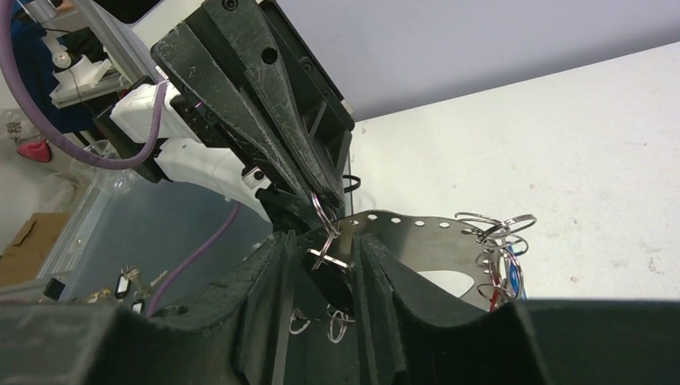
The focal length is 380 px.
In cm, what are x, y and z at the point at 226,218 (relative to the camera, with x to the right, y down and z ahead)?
(-18.8, 4.4, 62.6)

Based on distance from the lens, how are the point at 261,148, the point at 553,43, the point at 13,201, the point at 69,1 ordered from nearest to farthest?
1. the point at 261,148
2. the point at 553,43
3. the point at 69,1
4. the point at 13,201

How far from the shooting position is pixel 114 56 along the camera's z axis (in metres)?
0.593

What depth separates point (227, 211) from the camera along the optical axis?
2.088ft

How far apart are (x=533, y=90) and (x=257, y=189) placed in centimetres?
48.2

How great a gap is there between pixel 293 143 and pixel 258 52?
1.99 inches

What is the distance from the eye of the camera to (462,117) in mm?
630

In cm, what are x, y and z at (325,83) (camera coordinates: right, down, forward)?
(-0.9, -6.3, 22.0)

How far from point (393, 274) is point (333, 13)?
0.555 metres

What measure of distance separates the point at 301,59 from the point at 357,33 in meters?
0.422

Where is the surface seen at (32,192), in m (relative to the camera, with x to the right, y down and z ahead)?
(-1.806, 0.000, 2.163)

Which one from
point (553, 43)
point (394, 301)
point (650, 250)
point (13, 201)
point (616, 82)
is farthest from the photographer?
point (13, 201)

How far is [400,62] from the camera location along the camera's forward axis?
639mm

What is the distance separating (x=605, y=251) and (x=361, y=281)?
420 mm

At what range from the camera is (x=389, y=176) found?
0.591m

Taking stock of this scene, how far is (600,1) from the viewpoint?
57.6cm

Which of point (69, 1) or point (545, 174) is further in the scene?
point (69, 1)

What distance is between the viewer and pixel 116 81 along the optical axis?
1.129 metres

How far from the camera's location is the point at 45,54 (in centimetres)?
119.0

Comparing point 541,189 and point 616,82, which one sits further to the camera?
point 616,82

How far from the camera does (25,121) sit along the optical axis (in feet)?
6.889

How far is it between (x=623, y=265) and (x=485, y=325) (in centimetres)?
47.6

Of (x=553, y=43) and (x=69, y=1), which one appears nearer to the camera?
(x=553, y=43)
